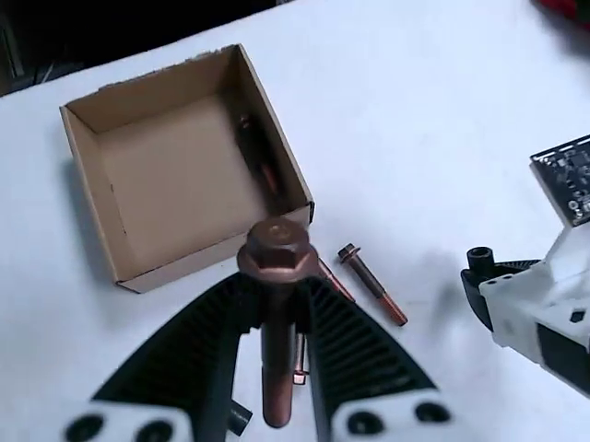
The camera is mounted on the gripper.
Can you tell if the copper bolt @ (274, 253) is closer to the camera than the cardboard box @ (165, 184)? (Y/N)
Y
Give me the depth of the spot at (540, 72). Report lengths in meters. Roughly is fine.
Looks like 0.40 meters.
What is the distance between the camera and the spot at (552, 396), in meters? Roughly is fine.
The camera is 0.31 meters from the spot at (552, 396).
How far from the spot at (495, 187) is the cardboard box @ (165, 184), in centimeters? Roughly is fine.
approx 29 centimeters
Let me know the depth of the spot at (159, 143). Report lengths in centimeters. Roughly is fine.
The camera is 38 centimeters from the spot at (159, 143).
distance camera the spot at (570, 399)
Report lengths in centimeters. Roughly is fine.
Estimated at 31 centimeters.
